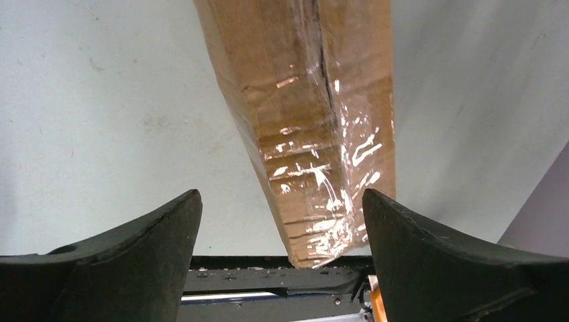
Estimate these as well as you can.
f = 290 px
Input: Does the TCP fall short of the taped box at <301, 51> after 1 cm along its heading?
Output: Yes.
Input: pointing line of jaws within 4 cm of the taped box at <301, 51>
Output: No.
